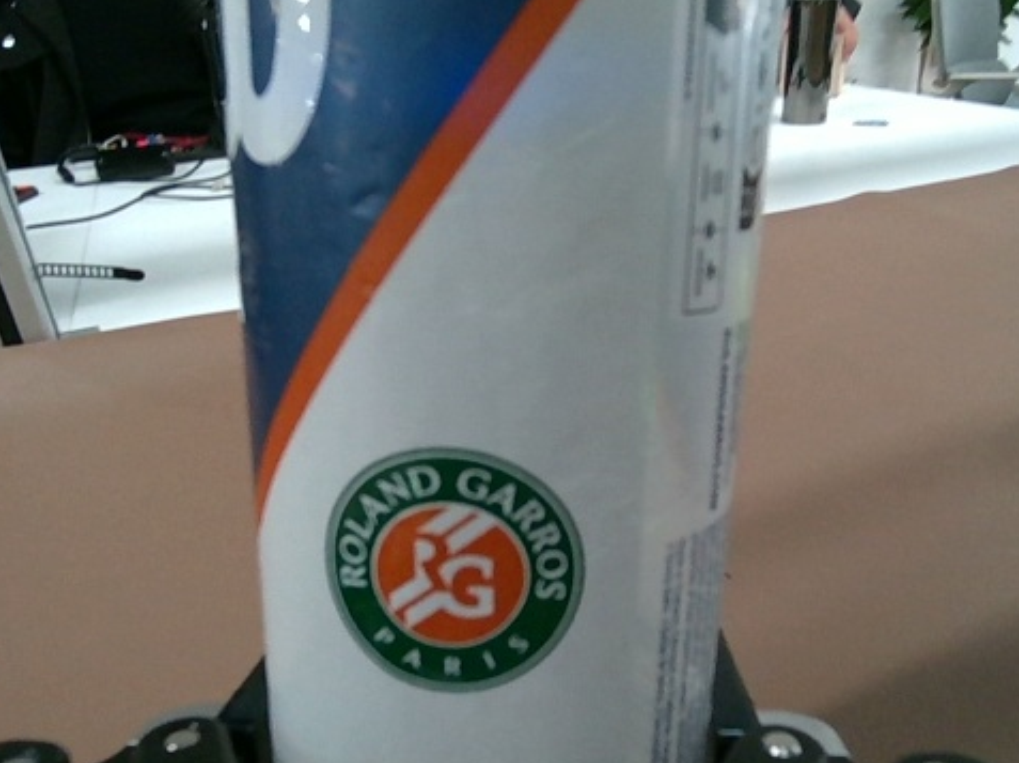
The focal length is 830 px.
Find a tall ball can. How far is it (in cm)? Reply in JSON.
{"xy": [503, 90], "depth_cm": 7.7}
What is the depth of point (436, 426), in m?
0.09
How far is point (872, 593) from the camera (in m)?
0.29
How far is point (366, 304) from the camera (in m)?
0.09
